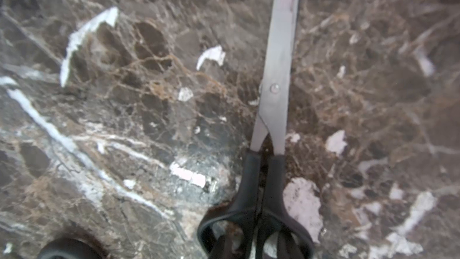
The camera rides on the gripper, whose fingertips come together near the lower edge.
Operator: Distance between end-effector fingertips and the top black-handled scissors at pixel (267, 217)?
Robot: 0.020m.
